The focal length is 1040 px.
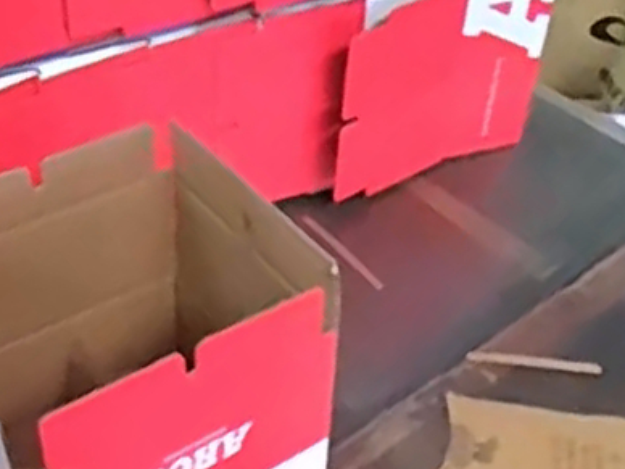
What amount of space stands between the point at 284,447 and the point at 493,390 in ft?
0.739

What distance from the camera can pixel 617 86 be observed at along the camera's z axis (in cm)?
157.3

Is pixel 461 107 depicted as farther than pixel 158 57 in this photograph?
Yes

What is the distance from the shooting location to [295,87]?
79.6 centimetres

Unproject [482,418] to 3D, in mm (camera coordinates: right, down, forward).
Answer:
(116, 126, 719)

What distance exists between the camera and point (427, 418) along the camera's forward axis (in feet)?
2.357

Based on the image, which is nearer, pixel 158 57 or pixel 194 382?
pixel 194 382

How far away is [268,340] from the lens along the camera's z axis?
50.0cm

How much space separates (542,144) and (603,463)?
0.326m

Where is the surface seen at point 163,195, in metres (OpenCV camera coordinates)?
(-0.093, -0.024, 0.647)

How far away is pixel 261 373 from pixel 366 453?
0.202m

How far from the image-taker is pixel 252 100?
2.586ft

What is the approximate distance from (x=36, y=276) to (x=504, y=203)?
46.2 centimetres

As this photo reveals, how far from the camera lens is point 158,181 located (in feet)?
2.095

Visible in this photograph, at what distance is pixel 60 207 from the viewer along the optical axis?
1.982 feet

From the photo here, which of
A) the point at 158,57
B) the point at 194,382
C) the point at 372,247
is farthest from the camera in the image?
the point at 372,247

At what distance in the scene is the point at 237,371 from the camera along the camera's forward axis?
50.1 cm

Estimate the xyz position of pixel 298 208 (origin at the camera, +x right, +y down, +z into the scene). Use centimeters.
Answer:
(-1.2, -2.1, 87.4)

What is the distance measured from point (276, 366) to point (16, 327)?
200 mm

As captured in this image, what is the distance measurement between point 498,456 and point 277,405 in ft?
0.726

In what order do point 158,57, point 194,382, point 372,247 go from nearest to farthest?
point 194,382 → point 158,57 → point 372,247

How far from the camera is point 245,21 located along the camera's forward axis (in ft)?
2.426

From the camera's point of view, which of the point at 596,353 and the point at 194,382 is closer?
the point at 194,382
